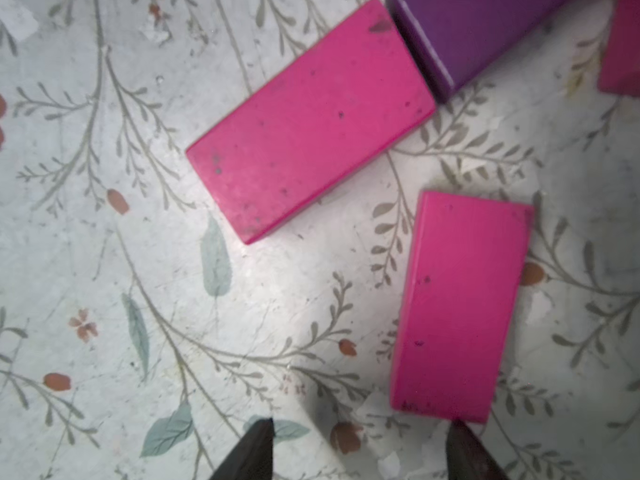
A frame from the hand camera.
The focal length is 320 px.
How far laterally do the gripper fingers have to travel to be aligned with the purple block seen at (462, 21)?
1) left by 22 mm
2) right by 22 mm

2

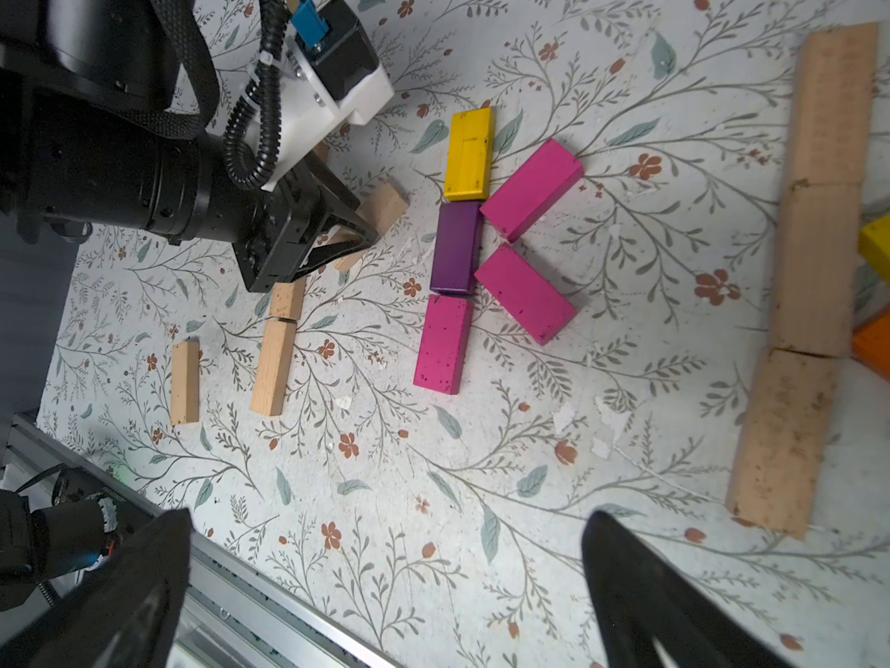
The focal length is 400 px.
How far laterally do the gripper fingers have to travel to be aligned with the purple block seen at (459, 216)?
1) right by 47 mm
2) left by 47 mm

1

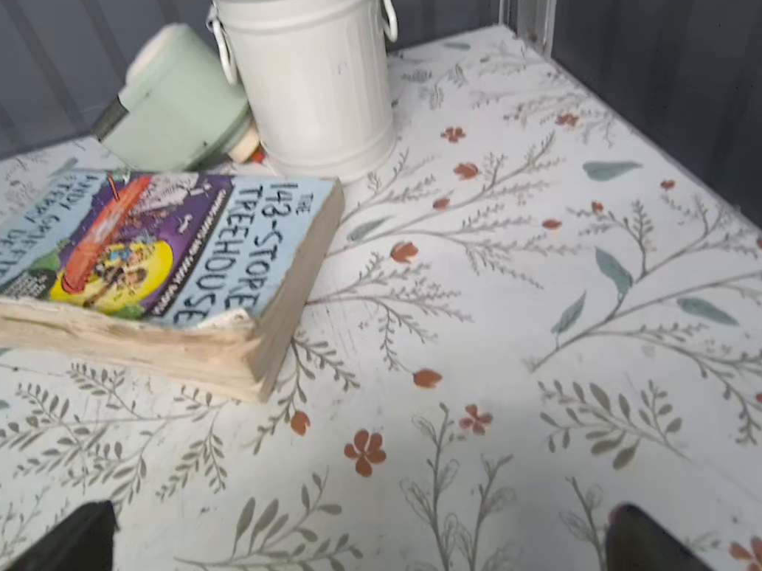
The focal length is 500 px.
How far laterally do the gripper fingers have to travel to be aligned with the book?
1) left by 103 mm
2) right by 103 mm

1

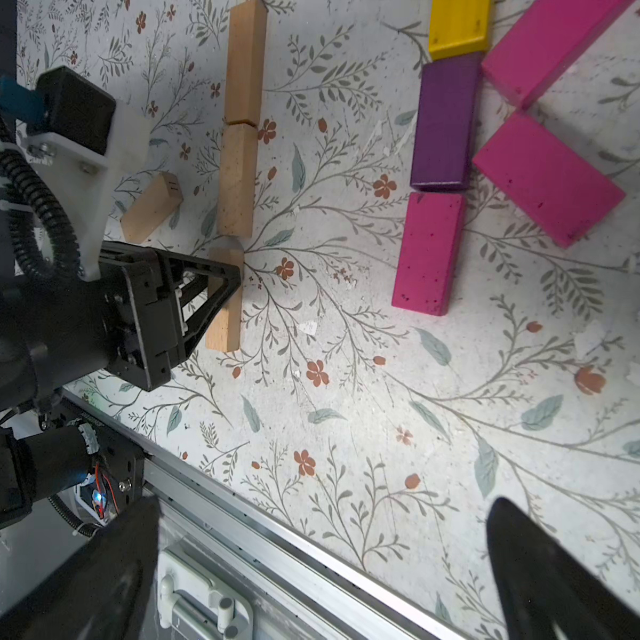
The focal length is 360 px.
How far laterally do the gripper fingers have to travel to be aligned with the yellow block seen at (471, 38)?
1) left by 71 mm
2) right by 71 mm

2

